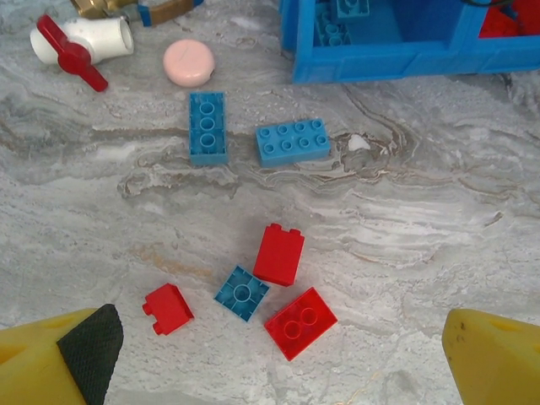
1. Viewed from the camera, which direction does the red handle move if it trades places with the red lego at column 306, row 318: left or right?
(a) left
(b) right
b
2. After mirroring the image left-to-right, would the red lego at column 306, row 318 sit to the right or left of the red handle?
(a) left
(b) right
a
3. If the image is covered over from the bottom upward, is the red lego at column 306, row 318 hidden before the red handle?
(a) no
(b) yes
b
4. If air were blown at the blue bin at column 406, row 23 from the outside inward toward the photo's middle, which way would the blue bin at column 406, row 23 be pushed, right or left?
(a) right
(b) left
b
